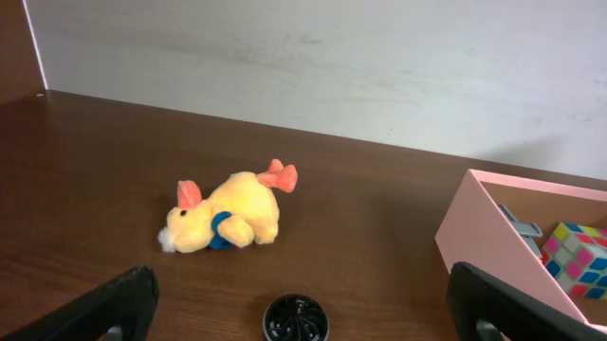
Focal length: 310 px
| fingertip closer (the yellow plush toy or the black disc) | black disc |
| the multicoloured puzzle cube distance along gripper axis (centimetres) | 18.6 |
| lateral correction for the multicoloured puzzle cube | right |
